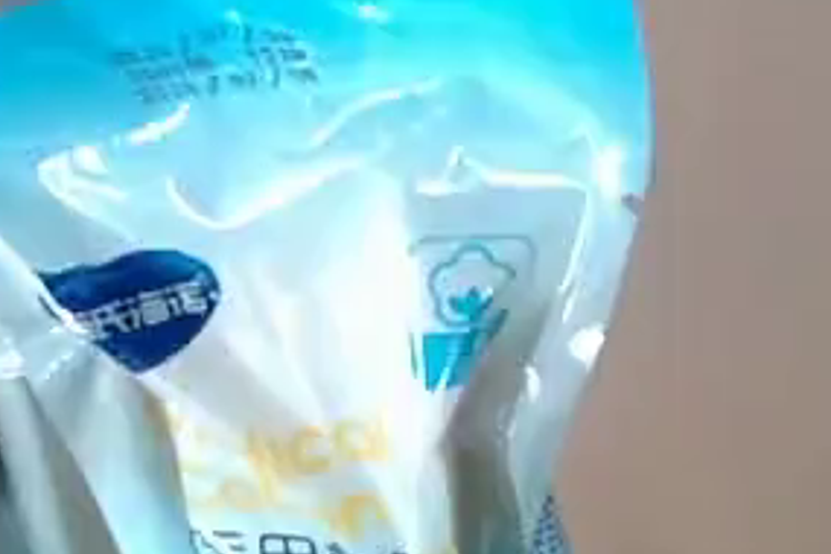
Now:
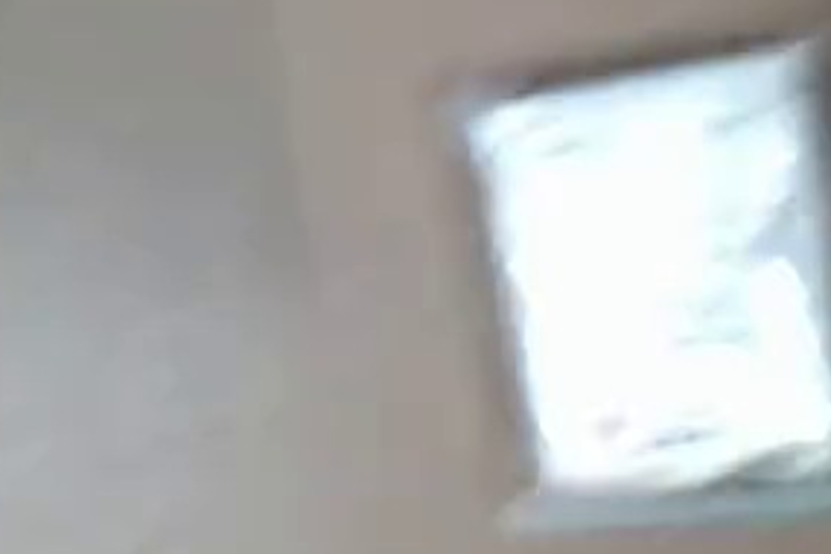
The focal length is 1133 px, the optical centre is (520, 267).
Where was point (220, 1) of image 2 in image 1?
out of view
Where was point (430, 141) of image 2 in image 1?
out of view
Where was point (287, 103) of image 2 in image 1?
out of view
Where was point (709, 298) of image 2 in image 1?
out of view
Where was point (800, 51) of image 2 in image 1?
out of view
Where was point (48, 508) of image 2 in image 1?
out of view
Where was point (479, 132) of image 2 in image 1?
out of view
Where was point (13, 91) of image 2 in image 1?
out of view
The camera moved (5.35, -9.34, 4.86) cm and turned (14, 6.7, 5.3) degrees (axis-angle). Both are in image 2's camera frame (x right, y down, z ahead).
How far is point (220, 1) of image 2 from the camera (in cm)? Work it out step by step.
In image 1: out of view, so can't triangulate
Estimated depth ≈ 27.6 cm
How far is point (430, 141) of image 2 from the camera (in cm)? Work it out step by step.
In image 1: out of view, so can't triangulate
Estimated depth ≈ 27.7 cm
